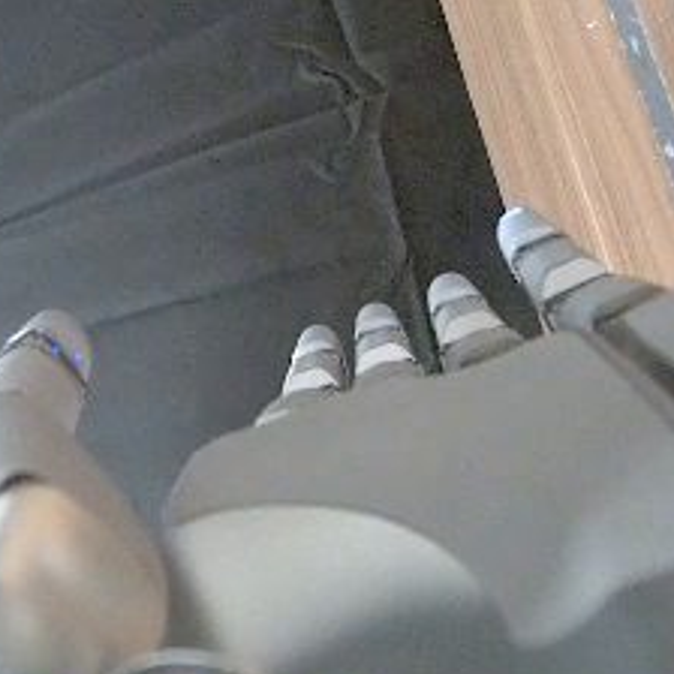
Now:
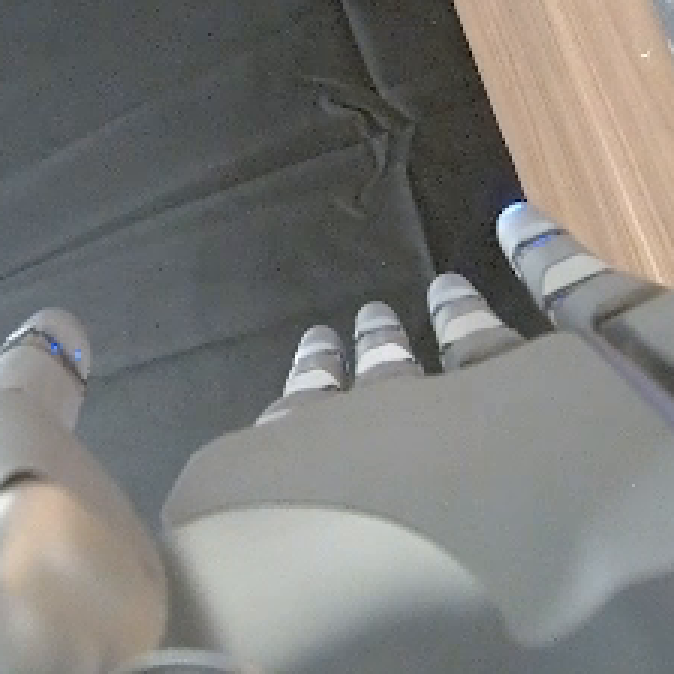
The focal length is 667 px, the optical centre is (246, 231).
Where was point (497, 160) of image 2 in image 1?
[466, 128]
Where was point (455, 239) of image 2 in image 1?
[424, 203]
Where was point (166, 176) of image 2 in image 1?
[143, 135]
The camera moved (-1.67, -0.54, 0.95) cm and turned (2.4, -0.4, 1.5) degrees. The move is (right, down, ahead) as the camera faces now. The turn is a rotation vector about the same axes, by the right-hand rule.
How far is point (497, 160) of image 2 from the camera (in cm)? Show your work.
Match in image 1: (466, 128)
Lens distortion: small, but non-square pixels can throw off triangulation
Depth by eye ~ 46.6 cm
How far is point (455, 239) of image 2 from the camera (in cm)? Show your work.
Match in image 1: (424, 203)
Lens distortion: small
Without the rotation = (424, 203) rotated by (-2.4, 0.4, -1.5) degrees = (428, 226)
Parallax in x = 428 - 455 = -27 px
Pixels from centre = 428 - 246 = 182 px
Depth = (focal length * move right - pixels from centre * move ahead) / parallax = (667 * (-1.67) - 182 * 0.95) / (-27) = (-1113.89 - 172.9) / (-27) = -1286.79 / (-27) = 47.7 cm
